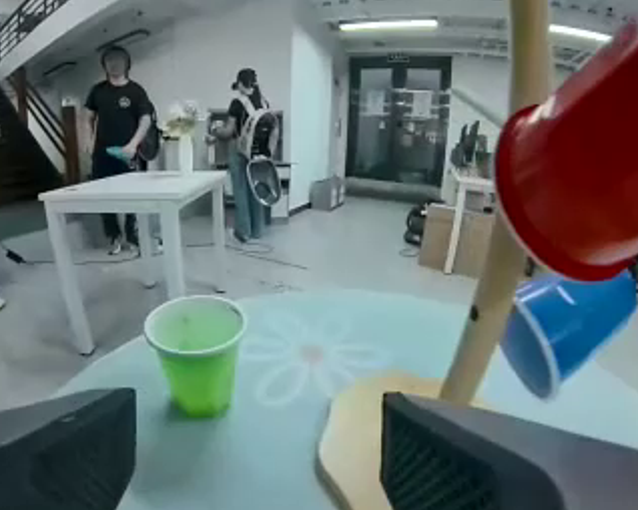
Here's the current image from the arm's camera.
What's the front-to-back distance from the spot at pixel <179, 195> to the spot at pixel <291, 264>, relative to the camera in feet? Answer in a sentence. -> It's 5.1ft farther away.
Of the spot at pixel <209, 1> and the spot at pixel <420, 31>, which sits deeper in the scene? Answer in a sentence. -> The spot at pixel <420, 31> is the farther one.
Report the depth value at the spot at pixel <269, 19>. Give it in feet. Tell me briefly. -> Approximately 10.1ft.
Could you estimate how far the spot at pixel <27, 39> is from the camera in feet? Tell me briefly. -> 9.9ft from the camera.
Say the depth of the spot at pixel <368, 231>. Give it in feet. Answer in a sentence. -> The camera is 11.5ft from the spot at pixel <368, 231>.
